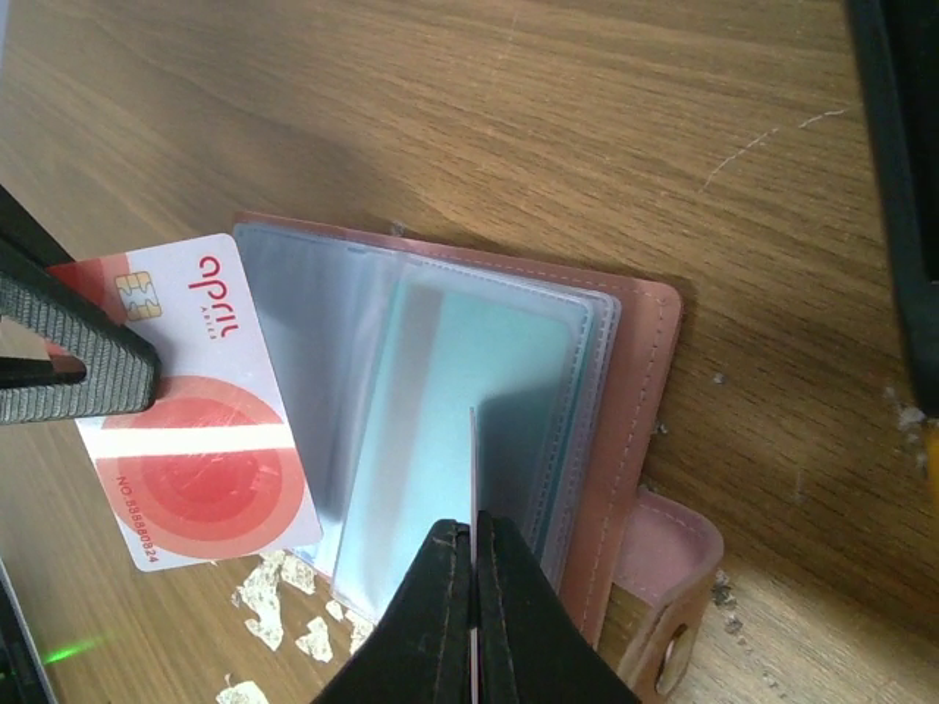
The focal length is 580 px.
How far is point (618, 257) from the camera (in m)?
0.121
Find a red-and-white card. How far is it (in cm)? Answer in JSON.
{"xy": [200, 473], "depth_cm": 14.7}
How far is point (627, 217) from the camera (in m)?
0.120
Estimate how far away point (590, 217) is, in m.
0.125
